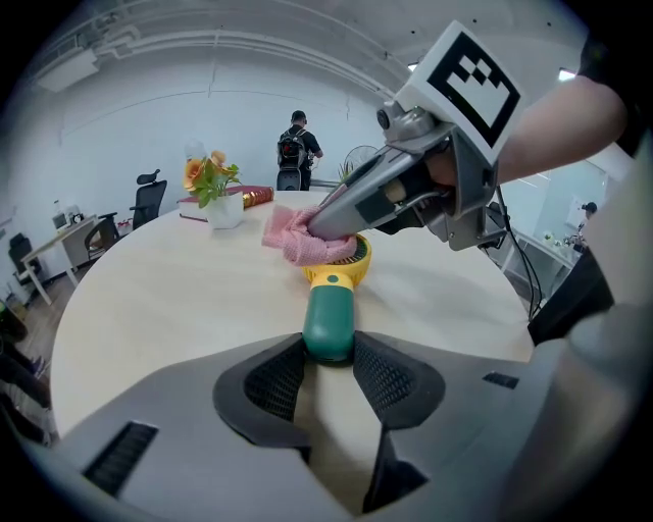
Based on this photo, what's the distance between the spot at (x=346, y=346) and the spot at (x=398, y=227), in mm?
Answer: About 137 millimeters.
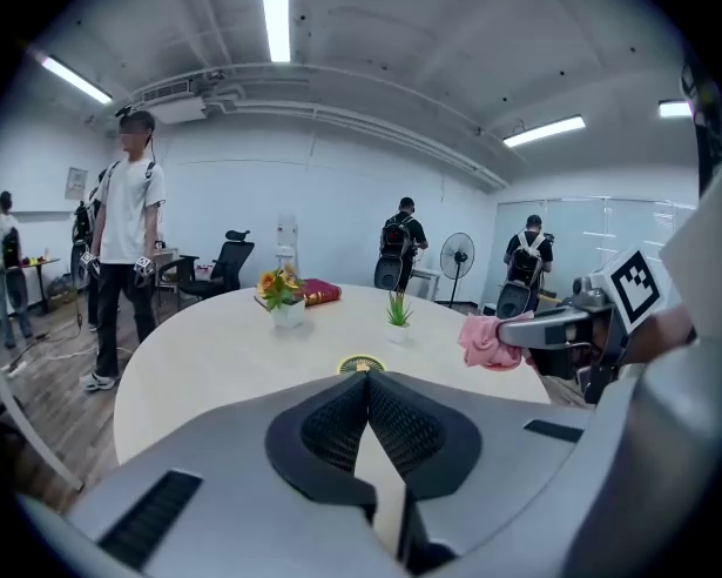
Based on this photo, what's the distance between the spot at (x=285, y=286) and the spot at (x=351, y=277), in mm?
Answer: About 2623 millimeters.
